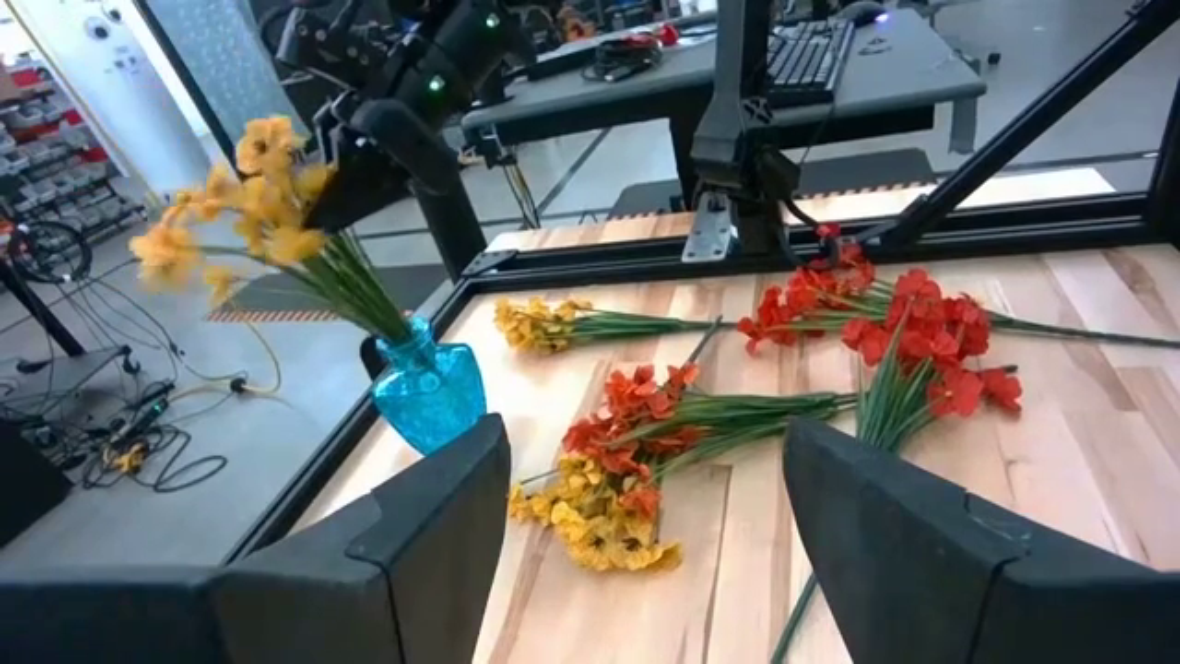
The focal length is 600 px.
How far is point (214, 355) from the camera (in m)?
2.870
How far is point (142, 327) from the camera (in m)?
3.279
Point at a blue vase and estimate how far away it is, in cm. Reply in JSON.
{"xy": [428, 390], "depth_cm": 47.2}
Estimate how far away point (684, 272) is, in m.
0.686
